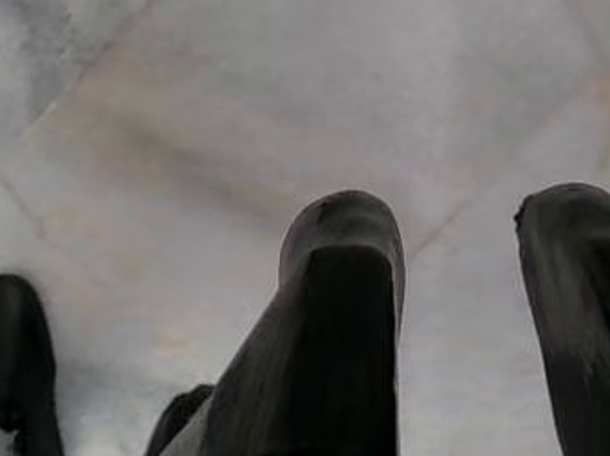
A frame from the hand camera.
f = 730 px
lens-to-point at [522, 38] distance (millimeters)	637
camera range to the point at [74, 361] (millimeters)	701
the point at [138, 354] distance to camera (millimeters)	695
